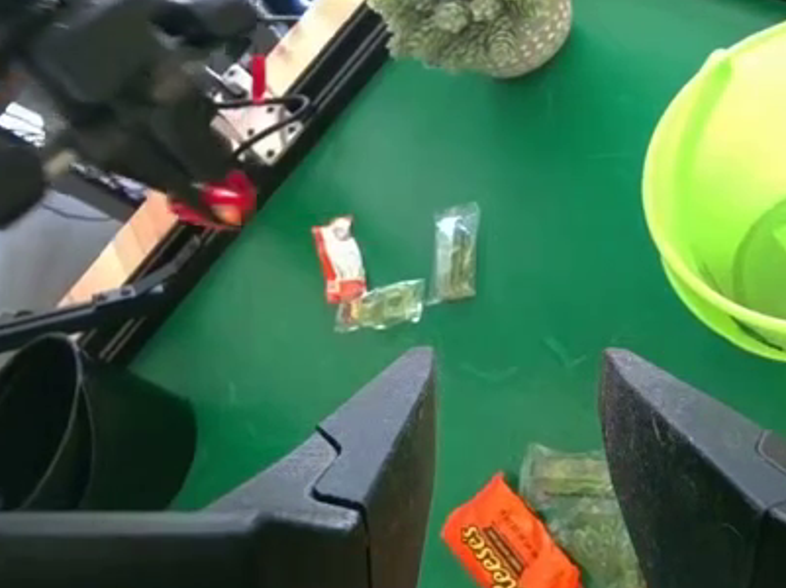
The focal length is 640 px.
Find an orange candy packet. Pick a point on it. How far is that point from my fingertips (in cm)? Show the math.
Where the fingertips would meet: pixel (533, 383), depth ≈ 10.9 cm
Orange candy packet: pixel (496, 536), depth ≈ 35.5 cm
Forward = object depth − fingertip depth = 35.5 − 10.9 = 24.6 cm
Right of the fingertips ≈ 0.4 cm
Down from the fingertips ≈ 12.7 cm
Distance = √(forward² + right² + down²) = √(24.6² + 0.4² + 12.7²) = 27.7 cm
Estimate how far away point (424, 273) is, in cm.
48.1
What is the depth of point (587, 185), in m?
0.439
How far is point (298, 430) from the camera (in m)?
0.482
